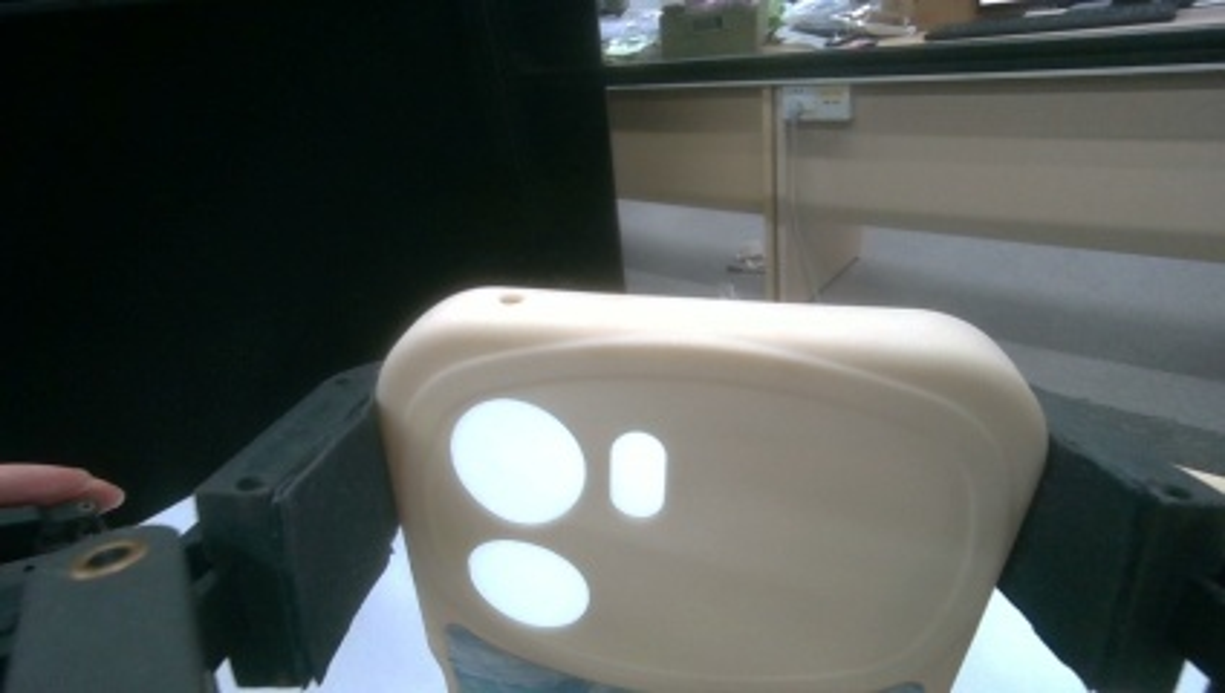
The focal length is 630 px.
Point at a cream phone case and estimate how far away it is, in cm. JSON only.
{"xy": [709, 489], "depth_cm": 7.9}
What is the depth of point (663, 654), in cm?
8.8
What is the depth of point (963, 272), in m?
2.032
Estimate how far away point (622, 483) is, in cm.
8.0
